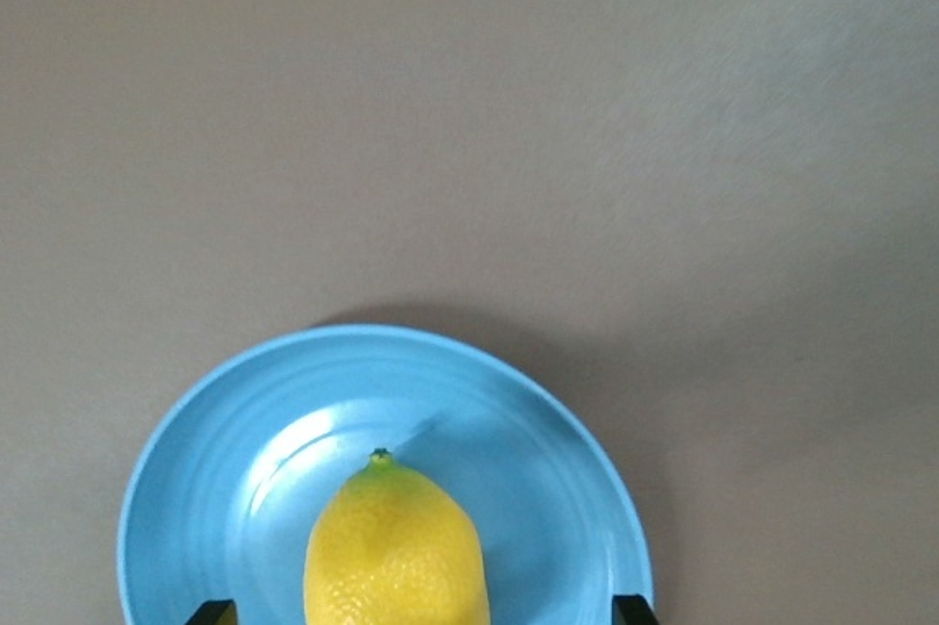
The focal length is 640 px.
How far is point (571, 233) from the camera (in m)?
0.22
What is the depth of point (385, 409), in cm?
22.8
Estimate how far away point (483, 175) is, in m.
0.22
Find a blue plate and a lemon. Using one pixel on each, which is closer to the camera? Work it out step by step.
Blue plate: at (241, 467), depth ≈ 23.7 cm
Lemon: at (396, 609), depth ≈ 18.5 cm
Depths: 18.5 < 23.7
Closer: lemon
